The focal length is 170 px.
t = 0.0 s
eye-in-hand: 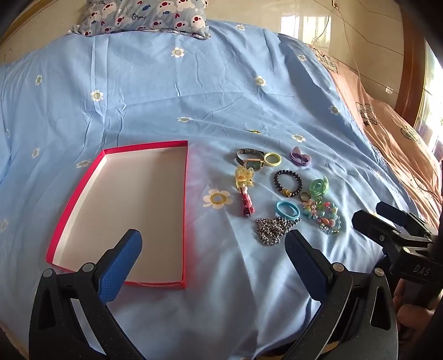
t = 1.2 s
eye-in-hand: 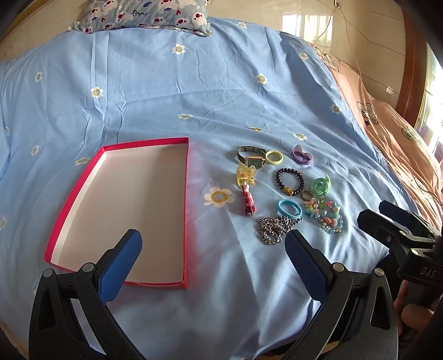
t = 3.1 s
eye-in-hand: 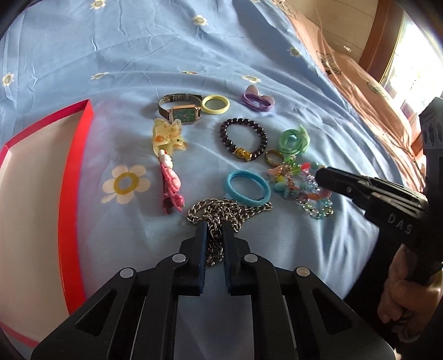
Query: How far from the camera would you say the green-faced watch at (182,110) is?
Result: 0.189 meters or so.
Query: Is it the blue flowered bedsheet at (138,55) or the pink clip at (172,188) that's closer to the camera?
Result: The pink clip is closest.
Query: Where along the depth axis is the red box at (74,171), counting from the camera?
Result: It's about 0.121 meters away.
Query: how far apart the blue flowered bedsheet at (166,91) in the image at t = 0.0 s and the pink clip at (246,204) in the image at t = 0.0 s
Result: My estimate is 0.476 meters.
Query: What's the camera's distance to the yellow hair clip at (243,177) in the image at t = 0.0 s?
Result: Estimated at 0.281 meters.
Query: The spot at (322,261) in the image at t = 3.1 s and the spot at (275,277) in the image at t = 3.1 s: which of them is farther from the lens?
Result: The spot at (322,261) in the image at t = 3.1 s, by depth.
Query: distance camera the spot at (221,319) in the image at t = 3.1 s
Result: About 0.082 meters from the camera.
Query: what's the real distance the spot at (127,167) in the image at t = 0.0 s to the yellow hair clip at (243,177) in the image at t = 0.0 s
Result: About 0.239 meters apart.
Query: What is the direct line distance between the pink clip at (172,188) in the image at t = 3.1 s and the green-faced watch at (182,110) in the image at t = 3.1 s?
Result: Roughly 0.108 meters.
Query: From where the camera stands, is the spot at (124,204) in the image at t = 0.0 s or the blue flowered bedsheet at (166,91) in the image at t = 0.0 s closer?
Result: Pretty sure it's the spot at (124,204) in the image at t = 0.0 s.
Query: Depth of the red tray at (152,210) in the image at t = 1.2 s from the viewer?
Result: Approximately 0.241 meters.
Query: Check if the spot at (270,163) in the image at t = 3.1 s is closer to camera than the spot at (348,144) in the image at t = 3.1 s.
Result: yes
